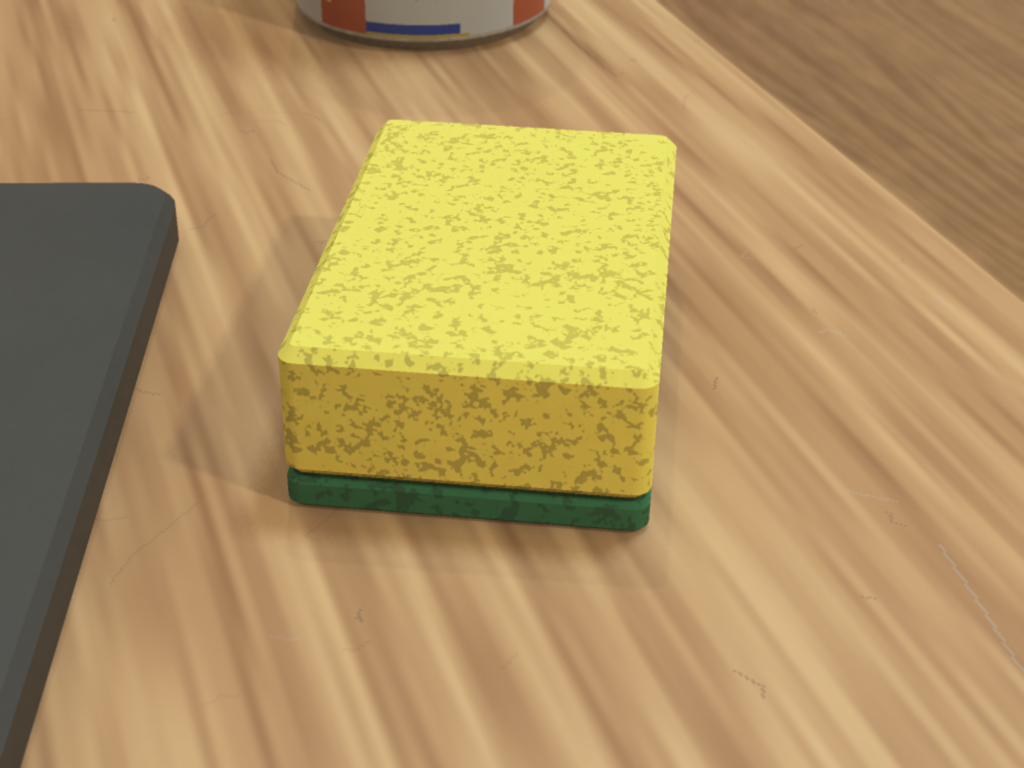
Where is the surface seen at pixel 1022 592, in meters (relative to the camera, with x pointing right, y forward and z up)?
(0.080, 0.256, -0.033)

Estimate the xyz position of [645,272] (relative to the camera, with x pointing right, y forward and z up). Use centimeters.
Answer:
(2.3, 27.8, 1.9)

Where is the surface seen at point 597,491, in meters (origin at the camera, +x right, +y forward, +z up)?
(0.014, 0.263, -0.017)

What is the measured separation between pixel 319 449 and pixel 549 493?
3.8cm

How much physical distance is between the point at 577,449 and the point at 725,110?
0.18 meters

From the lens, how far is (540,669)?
9.43 inches

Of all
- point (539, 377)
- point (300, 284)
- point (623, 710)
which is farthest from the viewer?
point (300, 284)

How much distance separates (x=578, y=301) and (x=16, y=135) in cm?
18.7

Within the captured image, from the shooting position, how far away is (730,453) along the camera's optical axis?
286mm

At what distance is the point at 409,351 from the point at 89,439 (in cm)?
5.6

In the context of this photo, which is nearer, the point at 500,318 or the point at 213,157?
the point at 500,318

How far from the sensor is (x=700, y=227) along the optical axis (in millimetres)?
359

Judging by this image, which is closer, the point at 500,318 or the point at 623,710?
the point at 623,710

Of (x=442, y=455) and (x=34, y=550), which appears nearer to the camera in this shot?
(x=34, y=550)

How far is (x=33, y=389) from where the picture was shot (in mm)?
279

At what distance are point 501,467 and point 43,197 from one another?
0.13 metres

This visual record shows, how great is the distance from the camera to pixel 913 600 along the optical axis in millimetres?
254

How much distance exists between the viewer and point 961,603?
0.831ft

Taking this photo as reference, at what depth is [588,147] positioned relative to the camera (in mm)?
321

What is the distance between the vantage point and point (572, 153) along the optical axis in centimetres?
31.8

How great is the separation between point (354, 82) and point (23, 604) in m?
0.22

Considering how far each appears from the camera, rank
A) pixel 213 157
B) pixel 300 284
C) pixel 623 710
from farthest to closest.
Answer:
1. pixel 213 157
2. pixel 300 284
3. pixel 623 710

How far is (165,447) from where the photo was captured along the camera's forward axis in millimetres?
286
